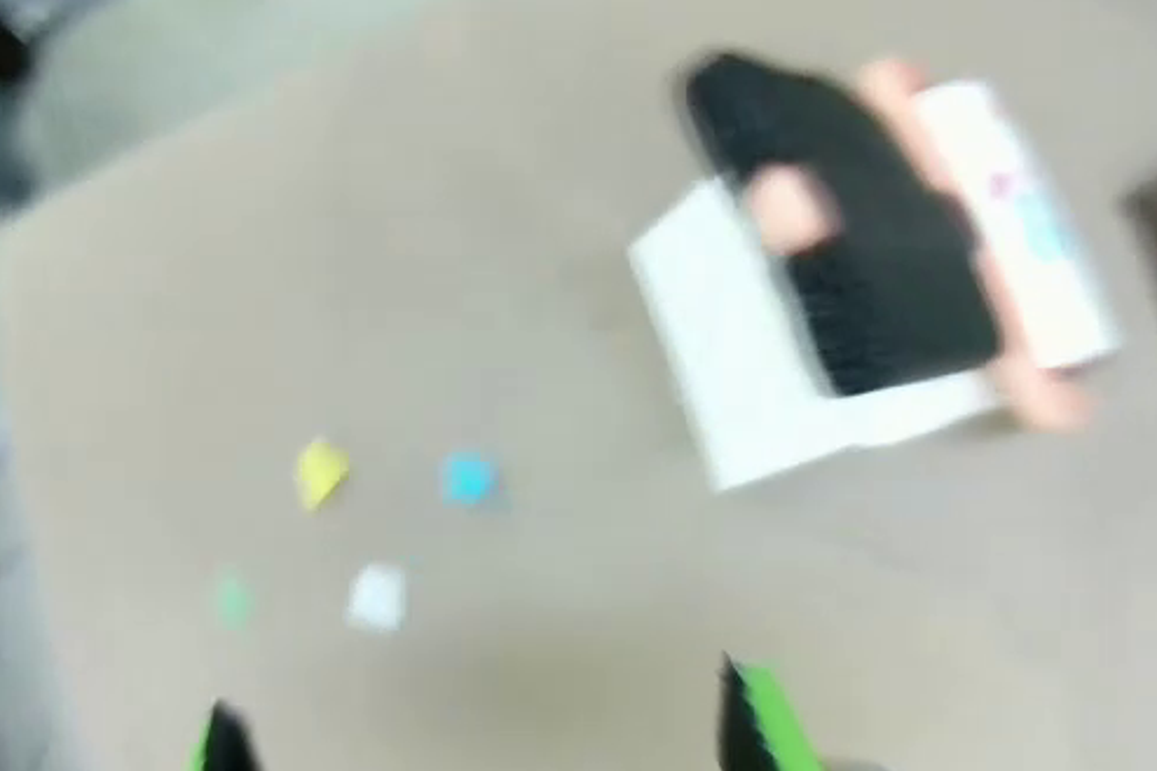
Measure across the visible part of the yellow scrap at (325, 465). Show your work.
Physical span ≈ 2.7 cm
Edge pixels: (298, 493), (341, 450)
Apparent span = √((341 - 298)² + (493 - 450)²) = 61 px
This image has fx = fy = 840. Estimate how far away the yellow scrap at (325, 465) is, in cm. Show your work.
Depth = focal length · physical span / apparent span = 840 · 2.7 / 61 = 37.2 cm
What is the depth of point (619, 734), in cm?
32.6
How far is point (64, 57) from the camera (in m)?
1.441
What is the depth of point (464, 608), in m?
0.344
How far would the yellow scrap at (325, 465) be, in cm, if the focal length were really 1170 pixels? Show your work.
Depth = focal length · physical span / apparent span = 1170 · 2.7 / 61 = 51.8 cm
